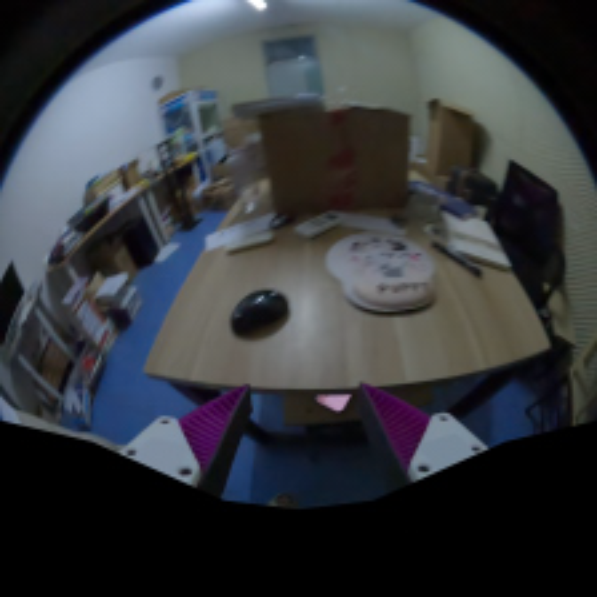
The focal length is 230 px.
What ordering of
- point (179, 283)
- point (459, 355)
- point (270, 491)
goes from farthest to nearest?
point (179, 283) → point (270, 491) → point (459, 355)

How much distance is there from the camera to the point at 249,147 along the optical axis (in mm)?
603

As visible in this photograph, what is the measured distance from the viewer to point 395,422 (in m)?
0.102

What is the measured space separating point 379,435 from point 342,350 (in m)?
0.229

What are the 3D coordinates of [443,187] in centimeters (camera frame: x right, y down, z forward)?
(135.8, -103.3, 168.9)

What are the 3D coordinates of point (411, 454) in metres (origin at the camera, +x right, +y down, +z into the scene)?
(0.047, 0.066, 0.072)

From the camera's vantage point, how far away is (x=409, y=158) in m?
0.526

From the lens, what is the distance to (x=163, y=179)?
2180 millimetres

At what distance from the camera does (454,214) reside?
56.9cm

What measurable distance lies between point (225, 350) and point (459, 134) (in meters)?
2.453

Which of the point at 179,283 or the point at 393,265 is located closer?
the point at 393,265

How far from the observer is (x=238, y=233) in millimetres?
624

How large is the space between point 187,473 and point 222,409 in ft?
0.186

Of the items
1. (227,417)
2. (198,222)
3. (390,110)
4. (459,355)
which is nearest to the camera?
(227,417)

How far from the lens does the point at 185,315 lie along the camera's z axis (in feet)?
1.371

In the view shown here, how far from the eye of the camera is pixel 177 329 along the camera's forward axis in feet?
1.293

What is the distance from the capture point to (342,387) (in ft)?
0.939

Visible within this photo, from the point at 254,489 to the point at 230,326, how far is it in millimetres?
795

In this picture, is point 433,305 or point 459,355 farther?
point 433,305

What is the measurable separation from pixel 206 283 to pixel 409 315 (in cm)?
40.6

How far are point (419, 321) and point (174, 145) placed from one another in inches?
140.76

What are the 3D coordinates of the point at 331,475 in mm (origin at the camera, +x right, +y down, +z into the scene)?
(130, 705, 713)

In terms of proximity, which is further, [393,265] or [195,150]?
[195,150]
